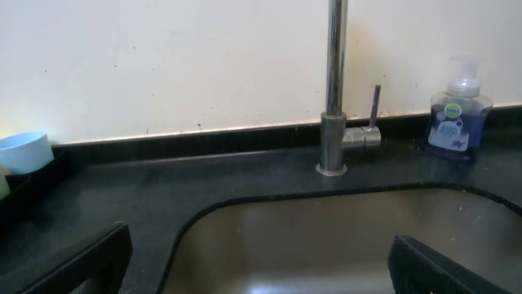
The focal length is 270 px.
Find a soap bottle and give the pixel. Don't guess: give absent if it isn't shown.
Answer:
459,117
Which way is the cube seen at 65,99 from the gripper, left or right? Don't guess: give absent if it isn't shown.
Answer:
absent
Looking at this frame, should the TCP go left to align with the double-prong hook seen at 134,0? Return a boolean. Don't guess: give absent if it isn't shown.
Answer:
absent
